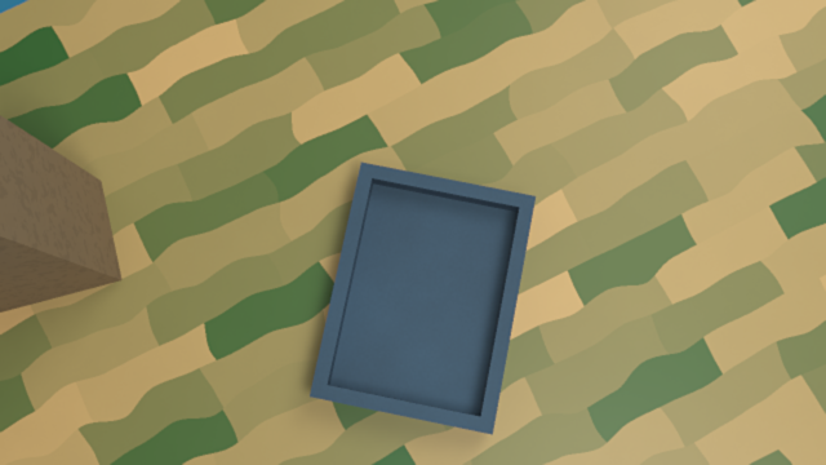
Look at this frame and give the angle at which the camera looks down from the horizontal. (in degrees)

80

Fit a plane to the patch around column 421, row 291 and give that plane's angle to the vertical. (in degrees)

90

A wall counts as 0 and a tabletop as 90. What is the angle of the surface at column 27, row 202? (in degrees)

0

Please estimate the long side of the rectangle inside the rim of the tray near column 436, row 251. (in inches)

2.7

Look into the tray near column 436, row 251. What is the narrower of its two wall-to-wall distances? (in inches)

2.0

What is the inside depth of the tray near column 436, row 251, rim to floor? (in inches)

0.3

